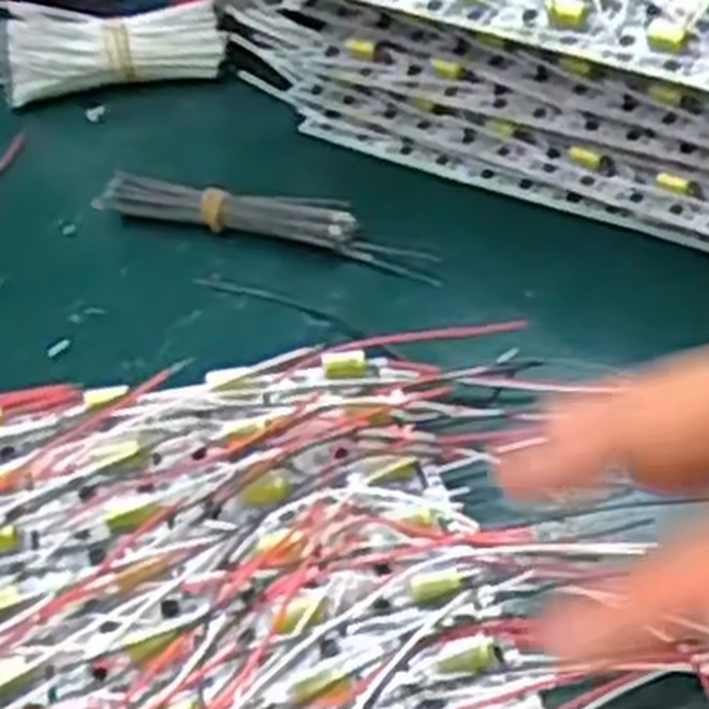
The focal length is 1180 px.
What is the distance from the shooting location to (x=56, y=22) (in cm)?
50.7

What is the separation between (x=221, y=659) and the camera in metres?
0.276

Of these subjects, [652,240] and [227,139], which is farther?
[227,139]

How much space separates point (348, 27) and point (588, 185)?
11.5 cm

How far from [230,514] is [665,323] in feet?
0.549

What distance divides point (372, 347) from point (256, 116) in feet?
0.576

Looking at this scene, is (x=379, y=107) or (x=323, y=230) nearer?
(x=323, y=230)

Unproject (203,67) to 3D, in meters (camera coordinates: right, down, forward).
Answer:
(-0.062, -0.118, 0.519)

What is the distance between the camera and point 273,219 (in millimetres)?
429

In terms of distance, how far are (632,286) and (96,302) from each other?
184 millimetres

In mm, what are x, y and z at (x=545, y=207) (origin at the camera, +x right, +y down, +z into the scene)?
(72, -54, 450)

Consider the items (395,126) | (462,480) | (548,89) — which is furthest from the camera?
(395,126)

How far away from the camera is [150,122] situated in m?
0.512

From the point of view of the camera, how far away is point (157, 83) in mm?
520

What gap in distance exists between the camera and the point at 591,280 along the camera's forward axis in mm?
418

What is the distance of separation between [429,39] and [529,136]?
2.09 inches

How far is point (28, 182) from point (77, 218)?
38mm

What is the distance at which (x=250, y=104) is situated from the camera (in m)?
0.513

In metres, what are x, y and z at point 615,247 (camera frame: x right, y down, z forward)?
(0.094, -0.038, 0.430)

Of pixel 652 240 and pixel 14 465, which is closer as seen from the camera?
pixel 14 465

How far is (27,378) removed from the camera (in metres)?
0.386

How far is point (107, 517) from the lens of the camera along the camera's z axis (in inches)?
12.23

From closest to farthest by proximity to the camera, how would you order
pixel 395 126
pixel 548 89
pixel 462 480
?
pixel 462 480 < pixel 548 89 < pixel 395 126
